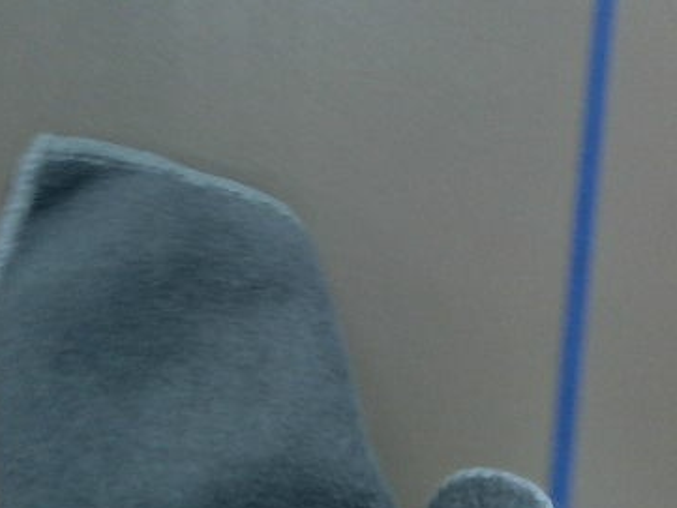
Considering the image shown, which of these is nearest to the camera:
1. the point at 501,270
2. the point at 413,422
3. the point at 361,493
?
the point at 361,493

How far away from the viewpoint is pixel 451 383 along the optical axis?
0.268 meters

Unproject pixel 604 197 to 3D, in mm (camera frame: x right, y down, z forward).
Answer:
(92, -19, 300)

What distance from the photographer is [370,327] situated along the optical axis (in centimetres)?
26.0

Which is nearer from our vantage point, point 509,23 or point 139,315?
point 139,315

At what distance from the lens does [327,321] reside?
25.1 centimetres

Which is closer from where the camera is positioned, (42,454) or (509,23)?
(42,454)

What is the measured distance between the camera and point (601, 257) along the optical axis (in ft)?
0.972

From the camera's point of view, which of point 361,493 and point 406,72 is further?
point 406,72

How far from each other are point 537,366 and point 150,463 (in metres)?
0.130

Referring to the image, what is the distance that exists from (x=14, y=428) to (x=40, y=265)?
0.042m

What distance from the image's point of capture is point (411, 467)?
0.258m

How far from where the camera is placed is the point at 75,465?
0.214 metres

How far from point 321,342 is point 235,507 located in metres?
0.054

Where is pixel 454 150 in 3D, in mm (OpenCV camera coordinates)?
(38, -33, 281)

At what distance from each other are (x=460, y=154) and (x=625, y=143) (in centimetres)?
6.7

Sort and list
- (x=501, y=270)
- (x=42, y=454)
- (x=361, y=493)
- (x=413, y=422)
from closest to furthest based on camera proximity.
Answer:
(x=42, y=454), (x=361, y=493), (x=413, y=422), (x=501, y=270)

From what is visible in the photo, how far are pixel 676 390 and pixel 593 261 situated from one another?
55mm

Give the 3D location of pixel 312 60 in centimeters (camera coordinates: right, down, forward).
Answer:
(-0.8, -5.9, 26.7)

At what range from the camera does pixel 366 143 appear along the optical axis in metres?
0.270

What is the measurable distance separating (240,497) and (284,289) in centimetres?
5.9

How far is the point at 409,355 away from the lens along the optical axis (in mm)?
264

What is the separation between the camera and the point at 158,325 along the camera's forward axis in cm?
23.0
